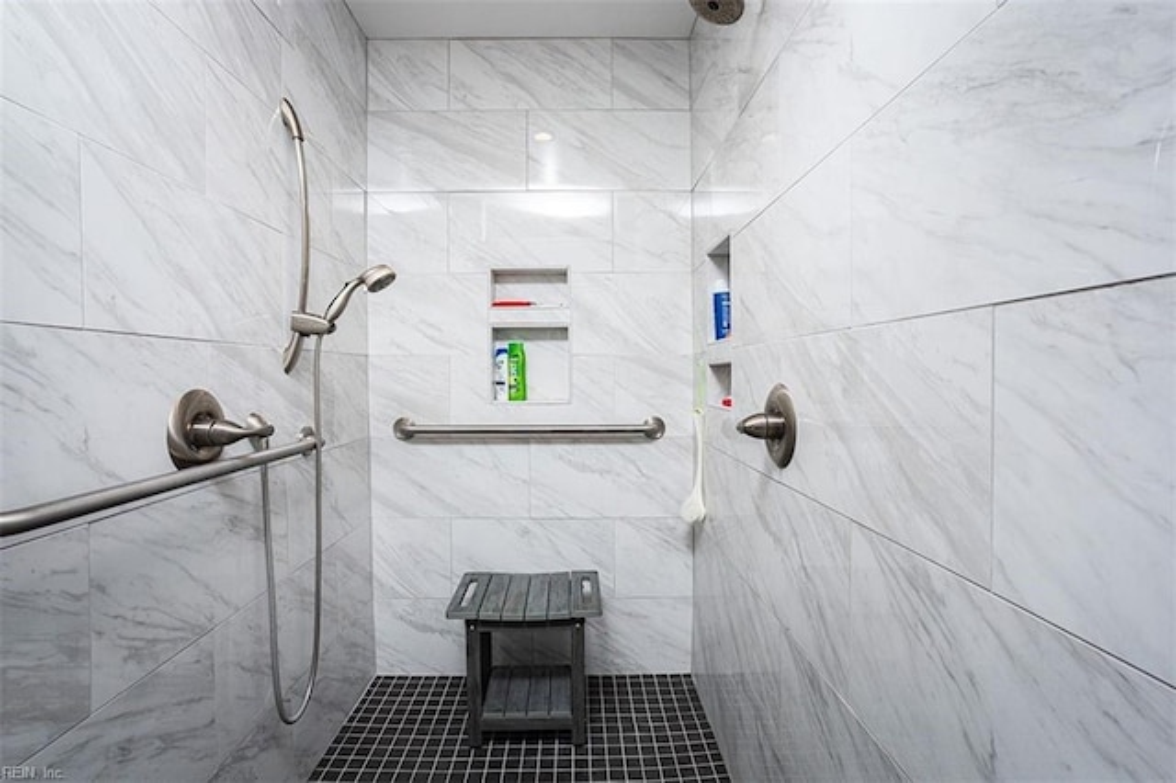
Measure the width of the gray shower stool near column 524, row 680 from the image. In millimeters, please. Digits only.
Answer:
456
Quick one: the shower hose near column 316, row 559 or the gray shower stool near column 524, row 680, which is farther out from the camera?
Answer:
gray shower stool
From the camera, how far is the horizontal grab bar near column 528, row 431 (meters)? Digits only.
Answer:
2.292
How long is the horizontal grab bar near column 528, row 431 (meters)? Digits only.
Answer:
0.885
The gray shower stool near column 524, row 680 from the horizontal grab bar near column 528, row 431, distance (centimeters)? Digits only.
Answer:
77.4
